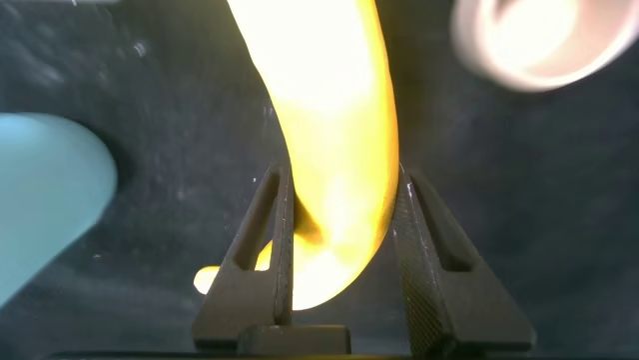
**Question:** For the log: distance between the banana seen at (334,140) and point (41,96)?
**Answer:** 18 cm.

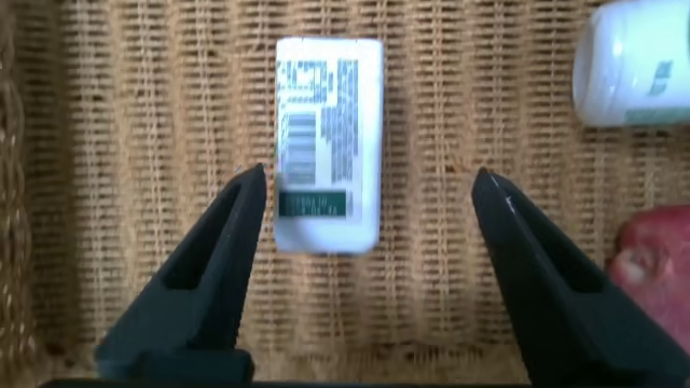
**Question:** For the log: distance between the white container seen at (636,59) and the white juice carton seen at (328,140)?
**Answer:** 12 cm.

